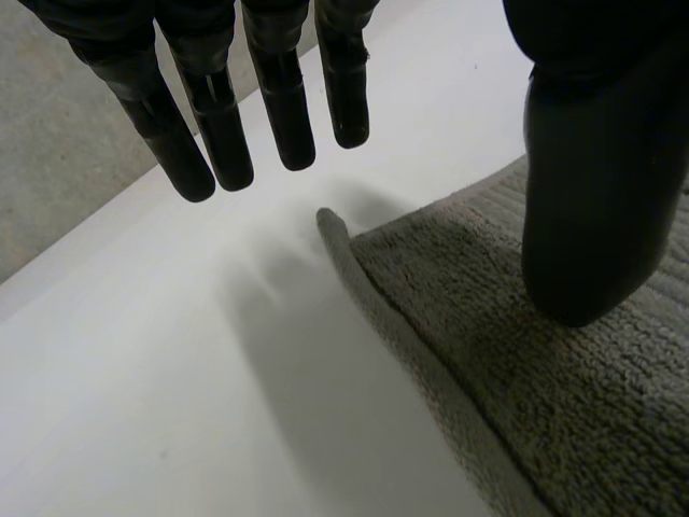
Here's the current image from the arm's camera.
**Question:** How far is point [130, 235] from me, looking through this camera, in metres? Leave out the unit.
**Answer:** 0.39

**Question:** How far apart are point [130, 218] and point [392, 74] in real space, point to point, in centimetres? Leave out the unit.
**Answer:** 29

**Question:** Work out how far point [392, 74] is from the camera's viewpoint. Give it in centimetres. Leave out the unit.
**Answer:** 36

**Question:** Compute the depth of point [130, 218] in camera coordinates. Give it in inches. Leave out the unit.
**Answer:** 17

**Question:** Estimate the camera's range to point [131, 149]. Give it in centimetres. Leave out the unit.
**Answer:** 51

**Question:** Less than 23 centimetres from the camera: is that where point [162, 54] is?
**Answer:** no

